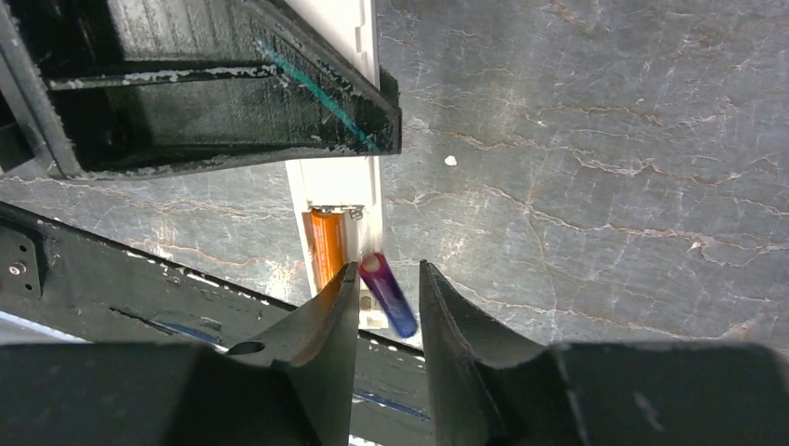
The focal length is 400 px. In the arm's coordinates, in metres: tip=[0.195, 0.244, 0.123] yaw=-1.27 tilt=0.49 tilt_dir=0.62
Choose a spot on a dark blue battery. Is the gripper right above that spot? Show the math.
Dark blue battery: at (389, 295)
Spot straight below the gripper: (388, 270)
Offset right in the image: about 0.000 m
Offset up in the image: about -0.009 m
Image right, in the arm's axes = (cos(yaw), sin(yaw)) = (cos(-1.27), sin(-1.27)) = (0.296, -0.955)
Image up, in the arm's axes = (-sin(yaw), cos(yaw)) = (0.955, 0.296)
Move = offset right * image right + offset up * image up = 0.000 * (0.296, -0.955) + (-0.009) * (0.955, 0.296) = (-0.009, -0.003) m
Target = tip + move = (0.195, 0.244) + (-0.009, -0.003) = (0.186, 0.241) m
Distance to move = sqrt((-0.009)^2 + (-0.003)^2) = 0.009 m
Lined up (within 0.02 m)? 0.009 < 0.02, so yes
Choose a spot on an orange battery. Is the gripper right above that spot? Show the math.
Orange battery: at (326, 246)
Spot straight below the gripper: (388, 270)
Offset right in the image: about -0.020 m
Offset up in the image: about 0.014 m
Image right, in the arm's axes = (cos(yaw), sin(yaw)) = (cos(-1.27), sin(-1.27)) = (0.296, -0.955)
Image up, in the arm's axes = (-sin(yaw), cos(yaw)) = (0.955, 0.296)
Move = offset right * image right + offset up * image up = -0.020 * (0.296, -0.955) + 0.014 * (0.955, 0.296) = (0.007, 0.023) m
Target = tip + move = (0.195, 0.244) + (0.007, 0.023) = (0.202, 0.267) m
Distance to move = sqrt(0.007^2 + 0.023^2) = 0.024 m
Lined up (within 0.02 m)? 0.024 >= 0.02, so no
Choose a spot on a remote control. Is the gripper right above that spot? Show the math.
Remote control: at (337, 190)
Spot straight below the gripper: (388, 270)
Offset right in the image: about -0.014 m
Offset up in the image: about 0.035 m
Image right, in the arm's axes = (cos(yaw), sin(yaw)) = (cos(-1.27), sin(-1.27)) = (0.296, -0.955)
Image up, in the arm's axes = (-sin(yaw), cos(yaw)) = (0.955, 0.296)
Move = offset right * image right + offset up * image up = -0.014 * (0.296, -0.955) + 0.035 * (0.955, 0.296) = (0.029, 0.024) m
Target = tip + move = (0.195, 0.244) + (0.029, 0.024) = (0.224, 0.268) m
Distance to move = sqrt(0.029^2 + 0.024^2) = 0.038 m
Lined up (within 0.02 m)? 0.038 >= 0.02, so no
